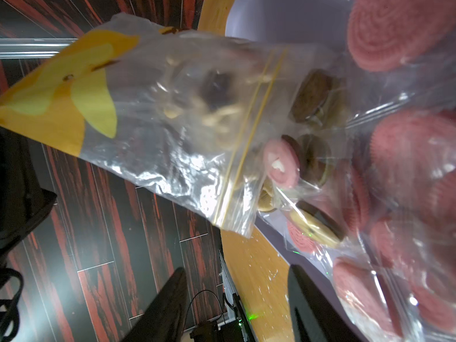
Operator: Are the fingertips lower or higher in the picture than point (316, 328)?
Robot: higher
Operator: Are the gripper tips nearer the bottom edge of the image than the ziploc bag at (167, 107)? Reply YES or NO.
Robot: YES
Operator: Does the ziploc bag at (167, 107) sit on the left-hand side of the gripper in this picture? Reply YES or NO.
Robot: YES
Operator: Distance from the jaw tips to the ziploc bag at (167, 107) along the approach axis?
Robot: around 0.043 m
